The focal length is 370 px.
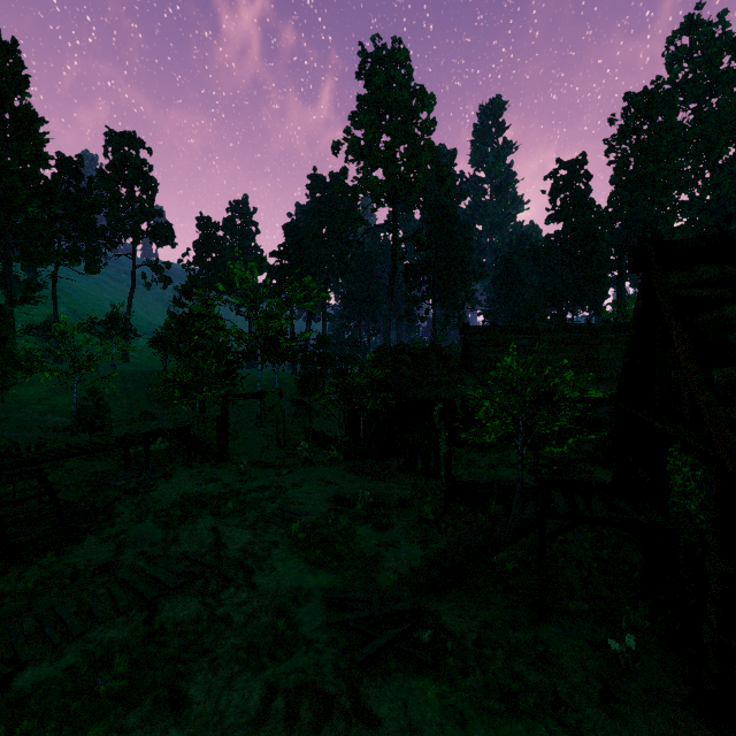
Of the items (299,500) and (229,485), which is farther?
(229,485)

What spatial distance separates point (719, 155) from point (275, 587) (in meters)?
76.4

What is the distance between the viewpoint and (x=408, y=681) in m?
6.13

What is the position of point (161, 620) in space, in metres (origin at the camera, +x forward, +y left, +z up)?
(7.69, 4.31, -5.27)

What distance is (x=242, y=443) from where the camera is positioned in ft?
78.2

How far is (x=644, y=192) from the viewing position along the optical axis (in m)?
57.1

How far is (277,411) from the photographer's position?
23516mm

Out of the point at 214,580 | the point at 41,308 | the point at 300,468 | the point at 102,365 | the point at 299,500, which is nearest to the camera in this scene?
the point at 214,580

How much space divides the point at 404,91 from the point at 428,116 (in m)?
4.81

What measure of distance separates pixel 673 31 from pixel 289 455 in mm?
83725

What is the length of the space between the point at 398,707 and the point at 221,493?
10907 mm

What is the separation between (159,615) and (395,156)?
185ft

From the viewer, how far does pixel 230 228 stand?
6188 centimetres

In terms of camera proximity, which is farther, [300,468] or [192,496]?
[300,468]

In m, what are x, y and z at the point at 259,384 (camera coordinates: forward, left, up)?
(30.55, 9.02, -1.38)

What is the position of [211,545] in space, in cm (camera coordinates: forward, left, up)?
(1047, 447, -505)

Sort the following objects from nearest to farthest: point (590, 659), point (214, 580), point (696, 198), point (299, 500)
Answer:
1. point (590, 659)
2. point (214, 580)
3. point (299, 500)
4. point (696, 198)

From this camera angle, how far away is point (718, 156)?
52938 mm

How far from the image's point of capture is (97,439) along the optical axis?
24.1 meters

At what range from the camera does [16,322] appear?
55.6 m

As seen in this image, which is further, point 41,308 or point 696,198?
point 41,308

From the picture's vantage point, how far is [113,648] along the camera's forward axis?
22.7 ft

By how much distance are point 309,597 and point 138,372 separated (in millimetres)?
42205
